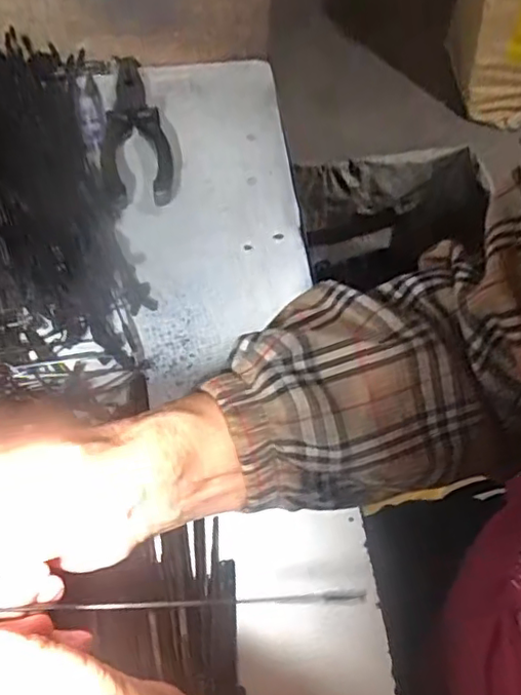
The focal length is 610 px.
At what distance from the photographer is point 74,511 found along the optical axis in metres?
0.23

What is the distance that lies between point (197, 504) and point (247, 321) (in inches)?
6.59

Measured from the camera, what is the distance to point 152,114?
0.52 meters

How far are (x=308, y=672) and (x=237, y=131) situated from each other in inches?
16.56

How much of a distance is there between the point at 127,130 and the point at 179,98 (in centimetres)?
6.3

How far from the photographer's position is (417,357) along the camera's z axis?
29.1 cm

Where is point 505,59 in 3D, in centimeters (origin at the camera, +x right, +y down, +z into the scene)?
(63.5, -70.0, 194.9)

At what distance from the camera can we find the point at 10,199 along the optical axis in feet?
1.40

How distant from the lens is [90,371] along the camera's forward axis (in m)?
0.38

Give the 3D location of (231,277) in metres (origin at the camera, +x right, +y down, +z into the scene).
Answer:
(-0.021, -0.039, 0.440)

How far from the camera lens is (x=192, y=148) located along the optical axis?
0.53 meters

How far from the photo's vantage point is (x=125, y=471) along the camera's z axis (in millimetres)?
235

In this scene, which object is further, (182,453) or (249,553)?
(249,553)

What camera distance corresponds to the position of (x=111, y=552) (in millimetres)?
242

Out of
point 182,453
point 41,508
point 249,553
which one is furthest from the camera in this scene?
point 249,553

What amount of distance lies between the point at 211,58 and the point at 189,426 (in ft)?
1.45

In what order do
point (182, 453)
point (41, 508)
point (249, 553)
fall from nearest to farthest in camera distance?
1. point (41, 508)
2. point (182, 453)
3. point (249, 553)

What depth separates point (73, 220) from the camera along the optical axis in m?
0.44

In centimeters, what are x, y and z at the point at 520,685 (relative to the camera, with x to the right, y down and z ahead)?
(12.9, 16.6, 27.7)

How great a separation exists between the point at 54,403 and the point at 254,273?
163 mm

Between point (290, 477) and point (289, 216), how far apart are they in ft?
0.82
